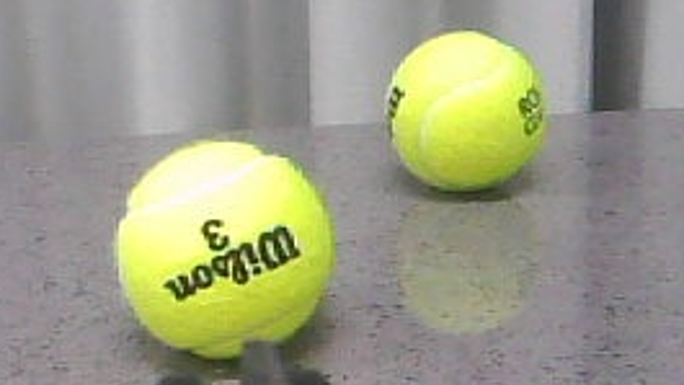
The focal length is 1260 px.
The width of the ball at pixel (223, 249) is 65 mm.
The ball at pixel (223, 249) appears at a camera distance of 368 mm.
